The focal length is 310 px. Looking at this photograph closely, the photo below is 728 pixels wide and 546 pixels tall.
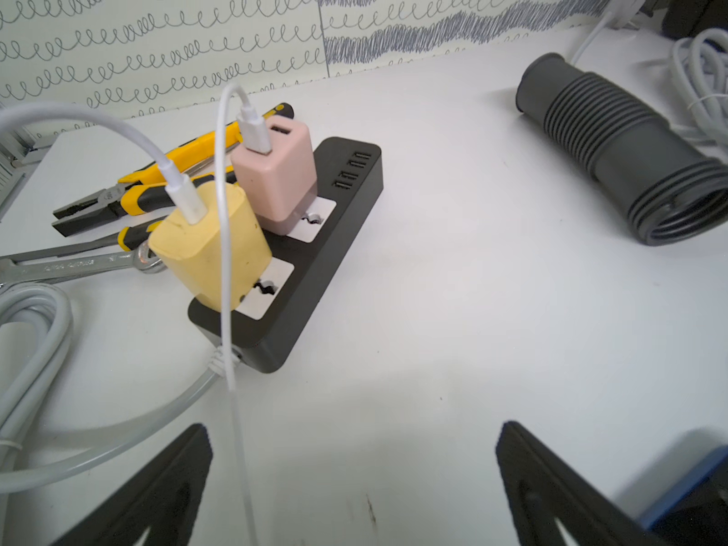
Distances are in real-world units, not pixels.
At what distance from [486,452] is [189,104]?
0.462 meters

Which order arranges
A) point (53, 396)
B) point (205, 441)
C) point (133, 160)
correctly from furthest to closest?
point (133, 160)
point (53, 396)
point (205, 441)

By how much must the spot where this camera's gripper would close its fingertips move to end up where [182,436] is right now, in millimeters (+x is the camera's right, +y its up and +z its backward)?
(-48, 6, 11)

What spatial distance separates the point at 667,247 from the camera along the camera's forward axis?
0.191m

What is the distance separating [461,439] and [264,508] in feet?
0.300

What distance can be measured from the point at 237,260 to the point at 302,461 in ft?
0.302

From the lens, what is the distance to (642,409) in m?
0.144

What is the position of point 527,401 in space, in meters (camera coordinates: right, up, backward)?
(0.077, -0.057, -0.149)

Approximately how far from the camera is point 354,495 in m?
0.134

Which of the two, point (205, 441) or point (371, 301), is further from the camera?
point (371, 301)

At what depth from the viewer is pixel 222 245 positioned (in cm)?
12.5

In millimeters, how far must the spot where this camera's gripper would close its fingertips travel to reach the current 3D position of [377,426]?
56

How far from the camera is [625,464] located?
0.438 feet

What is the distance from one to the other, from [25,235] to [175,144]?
0.143 metres

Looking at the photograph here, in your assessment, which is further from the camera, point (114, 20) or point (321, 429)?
point (114, 20)

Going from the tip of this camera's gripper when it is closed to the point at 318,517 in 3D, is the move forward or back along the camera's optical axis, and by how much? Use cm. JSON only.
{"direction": "forward", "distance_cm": 3.4}

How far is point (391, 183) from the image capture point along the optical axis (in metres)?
0.245

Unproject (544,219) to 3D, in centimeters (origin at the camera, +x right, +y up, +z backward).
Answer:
(12.2, 3.4, -21.1)

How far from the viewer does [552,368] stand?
15.7cm

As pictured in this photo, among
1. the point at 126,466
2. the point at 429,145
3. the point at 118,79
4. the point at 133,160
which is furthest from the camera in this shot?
the point at 118,79

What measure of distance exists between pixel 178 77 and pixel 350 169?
30.5cm

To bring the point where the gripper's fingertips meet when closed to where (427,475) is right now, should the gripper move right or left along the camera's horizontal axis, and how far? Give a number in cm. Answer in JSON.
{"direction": "right", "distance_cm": 3.0}

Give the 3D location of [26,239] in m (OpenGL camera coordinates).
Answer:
(-0.278, 0.026, -0.242)

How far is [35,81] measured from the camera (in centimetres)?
33.0

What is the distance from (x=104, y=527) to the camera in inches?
2.31

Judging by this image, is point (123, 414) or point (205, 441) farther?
point (123, 414)

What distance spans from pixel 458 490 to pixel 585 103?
24.2cm
